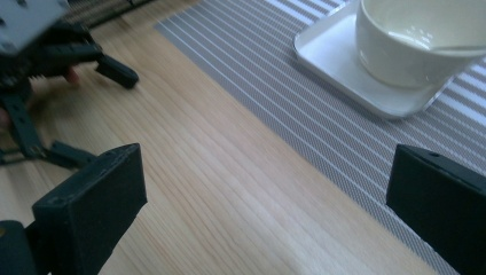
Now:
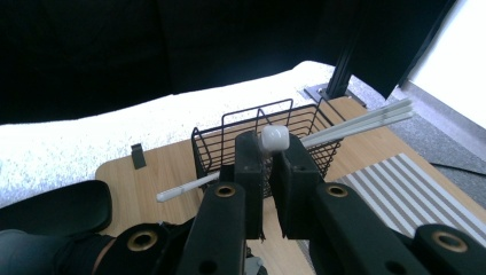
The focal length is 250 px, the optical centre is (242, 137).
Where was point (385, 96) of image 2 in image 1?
out of view
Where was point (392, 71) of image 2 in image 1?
out of view
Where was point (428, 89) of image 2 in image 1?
out of view
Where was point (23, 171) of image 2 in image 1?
out of view
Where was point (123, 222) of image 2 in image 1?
out of view
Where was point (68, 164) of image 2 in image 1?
out of view
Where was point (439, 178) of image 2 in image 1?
out of view
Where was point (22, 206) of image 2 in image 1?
out of view
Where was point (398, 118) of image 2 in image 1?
out of view
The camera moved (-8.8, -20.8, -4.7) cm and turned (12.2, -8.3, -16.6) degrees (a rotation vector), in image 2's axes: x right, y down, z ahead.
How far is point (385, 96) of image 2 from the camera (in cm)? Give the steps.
Same point in image 1: out of view, so can't triangulate
Depth by eye ~ 130.1 cm
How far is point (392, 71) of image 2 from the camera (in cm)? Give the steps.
Same point in image 1: out of view, so can't triangulate
Depth by eye ~ 121.3 cm
